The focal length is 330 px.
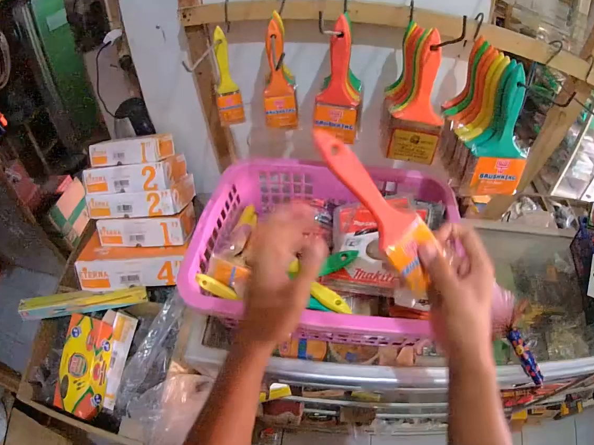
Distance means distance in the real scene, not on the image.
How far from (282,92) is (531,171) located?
60.1 cm

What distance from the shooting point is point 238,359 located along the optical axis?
311mm

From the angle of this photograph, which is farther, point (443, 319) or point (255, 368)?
point (255, 368)

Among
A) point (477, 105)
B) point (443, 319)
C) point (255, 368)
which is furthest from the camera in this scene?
point (477, 105)

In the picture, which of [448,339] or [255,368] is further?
[255,368]

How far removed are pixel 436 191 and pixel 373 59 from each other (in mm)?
265

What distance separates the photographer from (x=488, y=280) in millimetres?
272

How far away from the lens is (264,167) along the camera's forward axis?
630 millimetres

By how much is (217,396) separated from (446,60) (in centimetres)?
63.0

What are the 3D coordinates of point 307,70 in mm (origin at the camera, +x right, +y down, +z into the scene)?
(17, -283, 557)

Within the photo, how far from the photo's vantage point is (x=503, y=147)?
0.381 meters

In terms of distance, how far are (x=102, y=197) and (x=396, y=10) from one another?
0.682 m

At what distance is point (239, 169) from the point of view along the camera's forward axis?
1.985ft

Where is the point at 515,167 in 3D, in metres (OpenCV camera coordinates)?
(0.326, -0.088, 0.401)

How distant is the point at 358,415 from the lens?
3.336 feet

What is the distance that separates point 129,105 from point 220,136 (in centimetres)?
28.2

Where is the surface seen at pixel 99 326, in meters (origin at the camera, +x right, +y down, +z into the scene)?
(-0.376, 0.190, 0.508)

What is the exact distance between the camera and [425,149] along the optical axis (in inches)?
16.59

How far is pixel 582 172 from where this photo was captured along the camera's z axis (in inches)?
69.96

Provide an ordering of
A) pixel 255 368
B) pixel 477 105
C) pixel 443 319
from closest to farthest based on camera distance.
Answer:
1. pixel 443 319
2. pixel 255 368
3. pixel 477 105

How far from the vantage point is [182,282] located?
1.421 ft

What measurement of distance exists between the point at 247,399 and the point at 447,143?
18.29 inches

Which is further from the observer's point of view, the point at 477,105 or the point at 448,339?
the point at 477,105
